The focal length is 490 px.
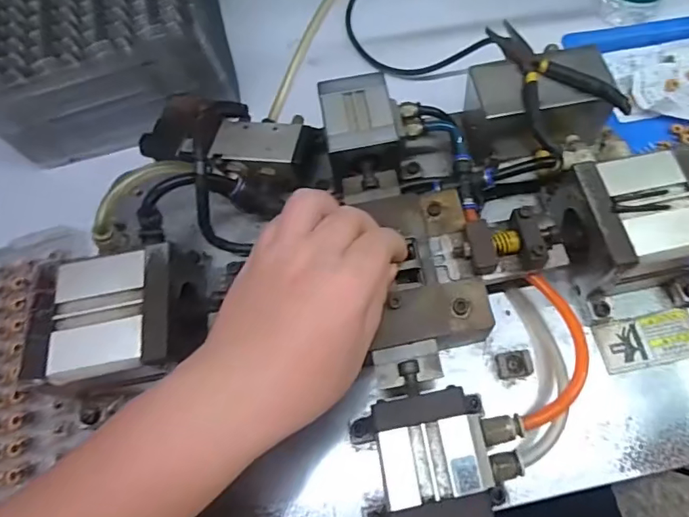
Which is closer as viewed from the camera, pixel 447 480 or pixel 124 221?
pixel 447 480

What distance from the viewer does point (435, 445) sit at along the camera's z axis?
0.883 feet

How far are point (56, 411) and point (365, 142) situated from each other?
0.298 meters

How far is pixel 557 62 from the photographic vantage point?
34.0 cm

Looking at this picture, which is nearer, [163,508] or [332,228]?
[163,508]

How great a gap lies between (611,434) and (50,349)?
0.343m

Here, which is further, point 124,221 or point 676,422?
point 124,221

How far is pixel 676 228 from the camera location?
286 mm

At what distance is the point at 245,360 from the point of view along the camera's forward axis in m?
0.236

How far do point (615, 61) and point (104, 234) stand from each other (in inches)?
19.03

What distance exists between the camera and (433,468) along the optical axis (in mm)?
264

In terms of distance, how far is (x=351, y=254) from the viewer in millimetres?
266

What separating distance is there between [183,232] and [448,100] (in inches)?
10.78

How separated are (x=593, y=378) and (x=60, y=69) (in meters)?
0.470

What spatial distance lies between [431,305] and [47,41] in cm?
38.7

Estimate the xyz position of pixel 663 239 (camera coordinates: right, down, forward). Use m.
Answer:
(0.196, -0.012, 0.284)

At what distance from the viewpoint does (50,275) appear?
319 millimetres

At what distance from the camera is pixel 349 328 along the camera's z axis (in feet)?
0.826

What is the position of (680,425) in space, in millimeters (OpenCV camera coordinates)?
(220, 108, 315)

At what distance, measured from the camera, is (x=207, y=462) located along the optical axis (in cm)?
23.6

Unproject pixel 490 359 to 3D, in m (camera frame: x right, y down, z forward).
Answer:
(0.103, 0.069, 0.344)

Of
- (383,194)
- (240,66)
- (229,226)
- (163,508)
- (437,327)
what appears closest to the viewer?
(163,508)

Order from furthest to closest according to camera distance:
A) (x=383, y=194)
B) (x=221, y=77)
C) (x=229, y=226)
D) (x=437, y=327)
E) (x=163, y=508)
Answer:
(x=221, y=77) → (x=229, y=226) → (x=383, y=194) → (x=437, y=327) → (x=163, y=508)
